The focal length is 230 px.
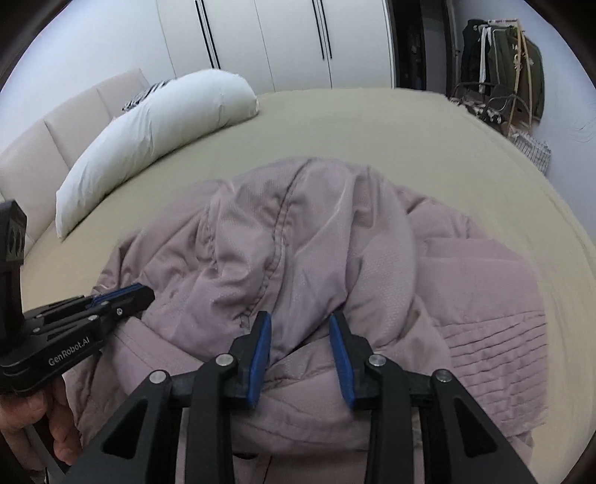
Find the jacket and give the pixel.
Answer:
(317, 223)

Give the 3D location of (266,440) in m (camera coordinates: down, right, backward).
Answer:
(0.082, -0.014, -0.079)

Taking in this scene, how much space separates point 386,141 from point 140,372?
20.47 inches

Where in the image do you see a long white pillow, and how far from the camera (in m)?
(149,134), 0.504 m

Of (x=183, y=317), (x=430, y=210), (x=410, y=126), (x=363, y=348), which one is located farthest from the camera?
(x=410, y=126)

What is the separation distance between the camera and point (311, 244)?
5.02 inches

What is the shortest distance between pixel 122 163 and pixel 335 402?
2.527ft

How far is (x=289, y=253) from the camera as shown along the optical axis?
13.0 cm

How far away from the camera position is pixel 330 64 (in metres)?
1.30

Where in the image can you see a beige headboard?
[56, 138]

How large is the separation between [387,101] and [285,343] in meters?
0.90

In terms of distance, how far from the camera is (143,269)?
0.16 m

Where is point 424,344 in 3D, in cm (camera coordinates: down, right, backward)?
(4.4, 6.4, -9.7)

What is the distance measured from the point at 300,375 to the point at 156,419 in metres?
0.07

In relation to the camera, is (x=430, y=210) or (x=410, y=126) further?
(x=410, y=126)

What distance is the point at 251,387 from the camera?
0.07 meters

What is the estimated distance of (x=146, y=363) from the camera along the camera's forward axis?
104mm

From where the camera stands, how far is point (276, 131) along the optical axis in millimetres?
528

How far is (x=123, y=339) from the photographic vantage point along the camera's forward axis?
4.57 inches

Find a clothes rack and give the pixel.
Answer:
(518, 64)

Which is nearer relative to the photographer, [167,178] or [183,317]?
[183,317]
